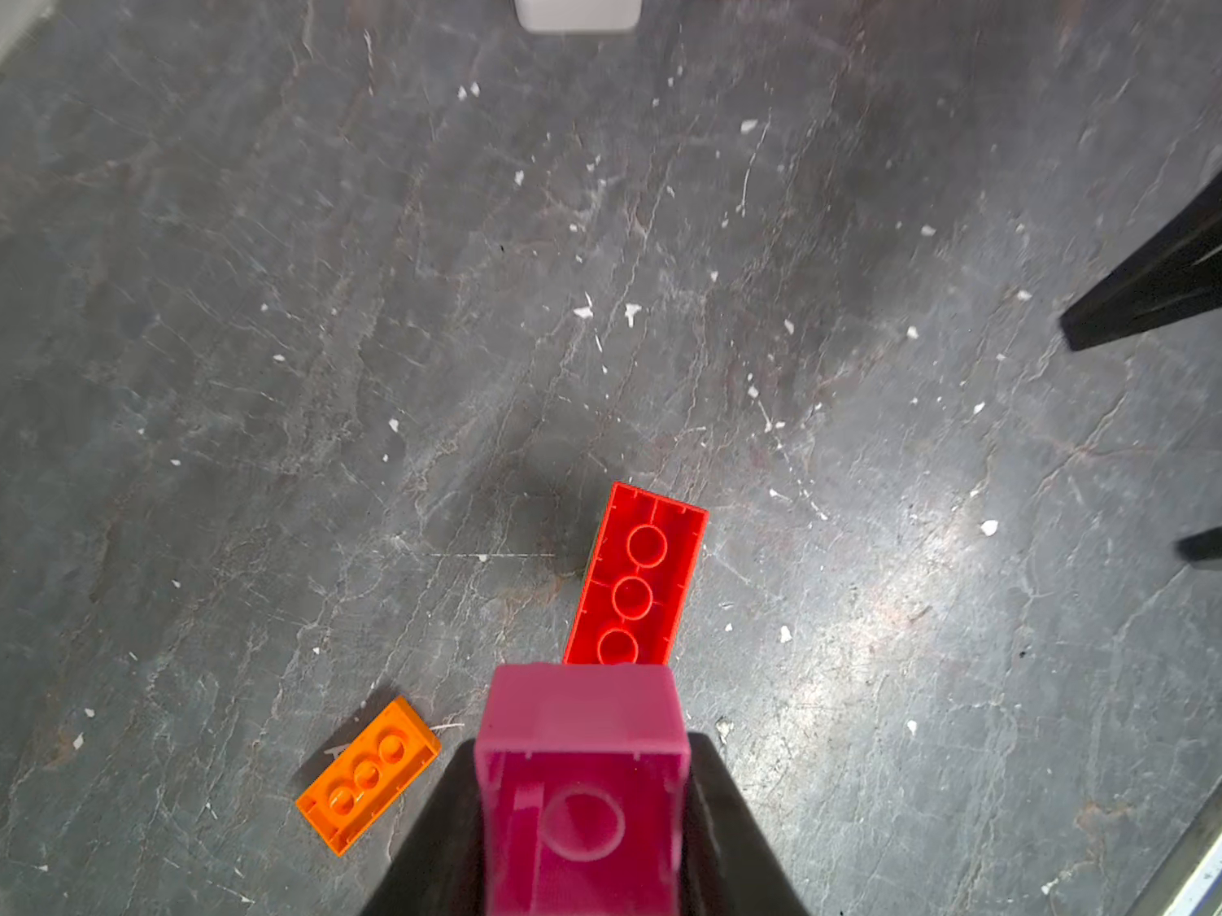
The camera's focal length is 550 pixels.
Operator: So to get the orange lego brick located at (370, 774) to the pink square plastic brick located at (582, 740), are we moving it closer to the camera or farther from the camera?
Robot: Closer.
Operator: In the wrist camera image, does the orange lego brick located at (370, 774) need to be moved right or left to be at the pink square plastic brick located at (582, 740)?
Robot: Right.
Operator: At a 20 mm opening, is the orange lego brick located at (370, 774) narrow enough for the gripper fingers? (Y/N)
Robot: N.
